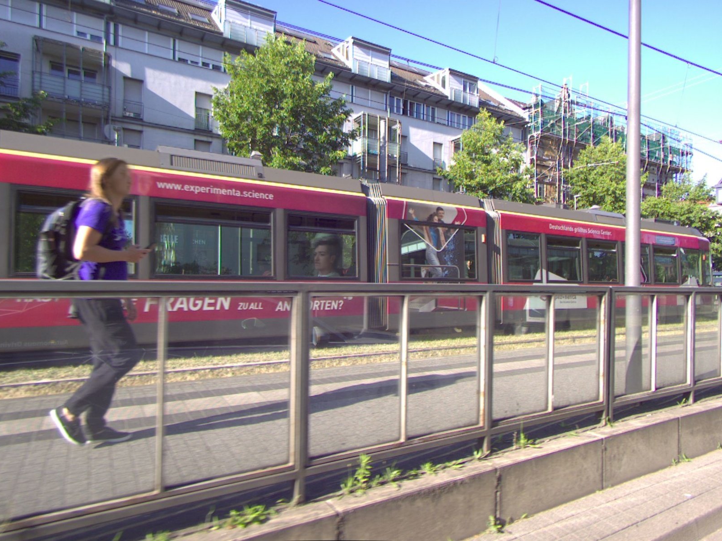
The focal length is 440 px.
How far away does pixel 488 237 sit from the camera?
1099 cm

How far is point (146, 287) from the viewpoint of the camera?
1.64 meters

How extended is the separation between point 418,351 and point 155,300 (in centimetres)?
657

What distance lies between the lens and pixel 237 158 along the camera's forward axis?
7.95 m

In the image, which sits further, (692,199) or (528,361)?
(692,199)

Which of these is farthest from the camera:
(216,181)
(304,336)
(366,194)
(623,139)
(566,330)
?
(566,330)

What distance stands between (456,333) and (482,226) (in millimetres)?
2545

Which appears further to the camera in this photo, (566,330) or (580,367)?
(566,330)

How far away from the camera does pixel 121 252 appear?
251 centimetres

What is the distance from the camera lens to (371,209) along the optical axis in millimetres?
9147

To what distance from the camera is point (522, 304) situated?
11.6m

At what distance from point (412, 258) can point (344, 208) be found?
193 cm

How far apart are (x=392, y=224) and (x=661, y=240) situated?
11207 millimetres

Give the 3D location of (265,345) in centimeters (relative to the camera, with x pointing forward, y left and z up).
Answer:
(815, 178, -134)

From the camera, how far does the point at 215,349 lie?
7630mm

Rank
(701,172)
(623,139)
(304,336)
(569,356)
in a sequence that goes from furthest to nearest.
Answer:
(701,172)
(304,336)
(569,356)
(623,139)

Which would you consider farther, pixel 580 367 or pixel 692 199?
pixel 692 199

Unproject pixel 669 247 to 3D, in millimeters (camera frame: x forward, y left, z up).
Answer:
(18868, -12636, 902)

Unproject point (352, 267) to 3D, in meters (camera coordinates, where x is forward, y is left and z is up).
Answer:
(9.42, 0.19, 0.06)

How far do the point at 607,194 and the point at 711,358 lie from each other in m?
37.3

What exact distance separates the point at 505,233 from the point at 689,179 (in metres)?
46.4

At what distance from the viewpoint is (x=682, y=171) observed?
4802 centimetres

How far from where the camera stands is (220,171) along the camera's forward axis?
767cm
